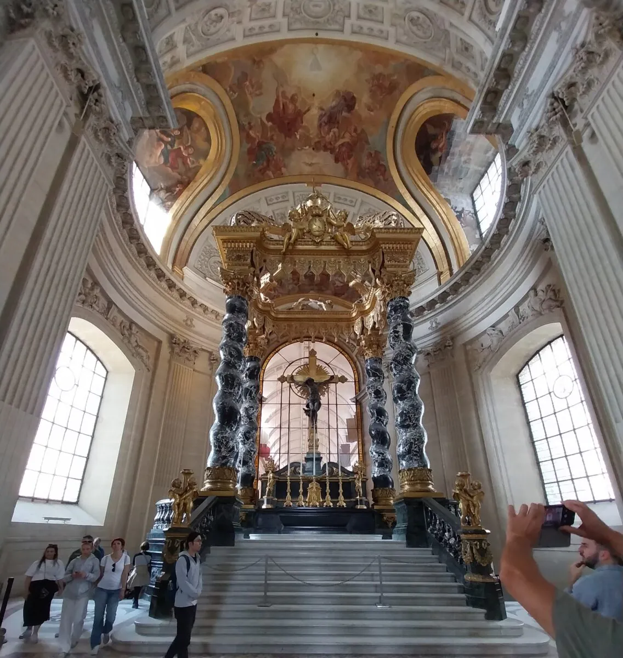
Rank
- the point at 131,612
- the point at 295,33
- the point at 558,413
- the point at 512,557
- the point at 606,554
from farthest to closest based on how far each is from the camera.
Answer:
1. the point at 295,33
2. the point at 558,413
3. the point at 131,612
4. the point at 606,554
5. the point at 512,557

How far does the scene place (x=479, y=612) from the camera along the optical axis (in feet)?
15.4

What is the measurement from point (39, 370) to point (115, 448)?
208 inches

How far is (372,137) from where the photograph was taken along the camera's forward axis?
13102mm

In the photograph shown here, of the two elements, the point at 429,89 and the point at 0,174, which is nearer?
the point at 0,174

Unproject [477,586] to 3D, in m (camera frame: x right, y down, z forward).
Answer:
(1.88, 2.92, 4.95)

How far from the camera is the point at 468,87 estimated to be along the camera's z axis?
406 inches

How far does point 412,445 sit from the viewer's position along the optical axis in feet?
24.3

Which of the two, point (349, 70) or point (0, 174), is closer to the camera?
point (0, 174)

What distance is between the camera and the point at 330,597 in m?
4.88

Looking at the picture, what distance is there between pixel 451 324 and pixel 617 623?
11.1 m

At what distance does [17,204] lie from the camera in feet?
15.1

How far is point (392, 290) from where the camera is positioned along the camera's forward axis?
8.96 m

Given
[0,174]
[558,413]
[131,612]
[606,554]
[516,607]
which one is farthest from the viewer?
[558,413]

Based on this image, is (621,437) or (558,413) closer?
(621,437)

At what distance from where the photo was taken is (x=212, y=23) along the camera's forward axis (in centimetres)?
980

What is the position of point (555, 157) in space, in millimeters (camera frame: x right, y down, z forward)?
(3507, -2468, 6273)

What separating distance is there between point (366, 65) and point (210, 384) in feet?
31.8

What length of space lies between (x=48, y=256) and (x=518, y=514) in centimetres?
543

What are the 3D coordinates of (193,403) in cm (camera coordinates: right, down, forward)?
(-307, 194, 1141)

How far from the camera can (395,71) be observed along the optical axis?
11.9m

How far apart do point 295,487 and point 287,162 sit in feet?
31.9

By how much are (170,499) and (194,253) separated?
8.36 metres
